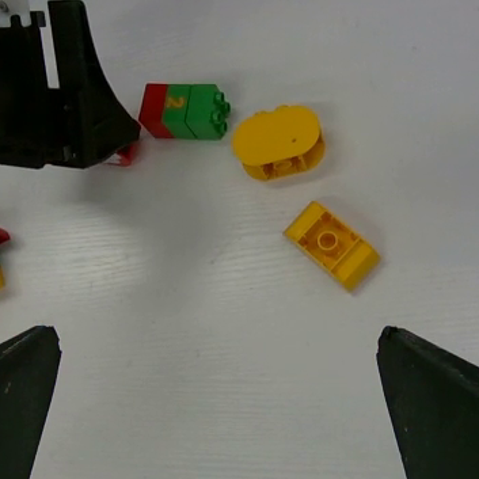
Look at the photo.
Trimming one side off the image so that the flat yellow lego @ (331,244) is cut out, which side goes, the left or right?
right

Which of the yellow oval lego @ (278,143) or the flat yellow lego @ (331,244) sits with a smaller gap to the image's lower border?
the flat yellow lego

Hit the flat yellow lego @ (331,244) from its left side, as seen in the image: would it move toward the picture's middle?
no

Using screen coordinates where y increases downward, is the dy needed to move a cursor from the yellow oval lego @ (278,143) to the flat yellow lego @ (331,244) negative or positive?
positive

